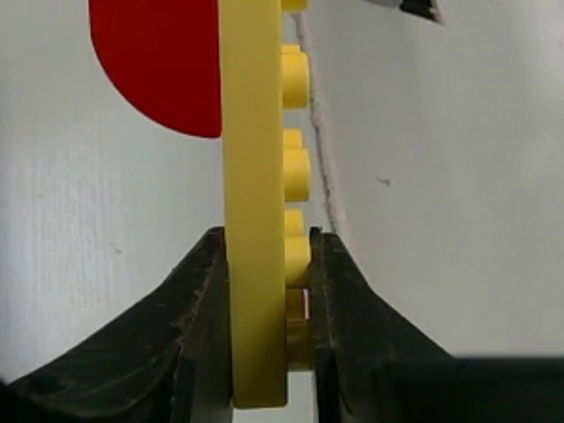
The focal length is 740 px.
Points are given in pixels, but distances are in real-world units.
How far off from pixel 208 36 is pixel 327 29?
0.33 m

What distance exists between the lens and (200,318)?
98mm

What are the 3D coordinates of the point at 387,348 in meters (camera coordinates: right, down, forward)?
(0.012, 0.016, 0.087)

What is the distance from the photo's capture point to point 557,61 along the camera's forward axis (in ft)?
1.94

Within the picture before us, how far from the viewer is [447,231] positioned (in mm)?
444

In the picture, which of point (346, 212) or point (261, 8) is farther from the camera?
point (346, 212)

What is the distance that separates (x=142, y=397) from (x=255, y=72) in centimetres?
6.0

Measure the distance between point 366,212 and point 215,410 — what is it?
312 mm

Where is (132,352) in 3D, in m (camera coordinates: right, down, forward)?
(-0.017, 0.016, 0.088)

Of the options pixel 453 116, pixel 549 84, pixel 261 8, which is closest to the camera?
pixel 261 8

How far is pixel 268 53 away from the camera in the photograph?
4.43 inches

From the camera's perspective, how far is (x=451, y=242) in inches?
17.45

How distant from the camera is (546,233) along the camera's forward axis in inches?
19.96

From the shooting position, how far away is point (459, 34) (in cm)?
51.5

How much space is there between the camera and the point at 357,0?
0.46m

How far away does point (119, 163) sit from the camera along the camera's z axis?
1.071 feet

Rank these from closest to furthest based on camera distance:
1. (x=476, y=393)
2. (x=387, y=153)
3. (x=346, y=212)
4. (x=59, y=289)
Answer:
(x=476, y=393) → (x=59, y=289) → (x=346, y=212) → (x=387, y=153)

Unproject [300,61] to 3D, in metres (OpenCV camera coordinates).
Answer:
(0.003, -0.024, 0.116)

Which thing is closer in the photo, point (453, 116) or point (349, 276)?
point (349, 276)

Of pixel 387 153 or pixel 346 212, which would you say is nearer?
pixel 346 212

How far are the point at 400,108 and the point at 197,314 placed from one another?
14.55 inches

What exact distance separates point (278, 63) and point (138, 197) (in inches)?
8.82

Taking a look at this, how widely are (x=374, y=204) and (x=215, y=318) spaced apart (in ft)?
1.03
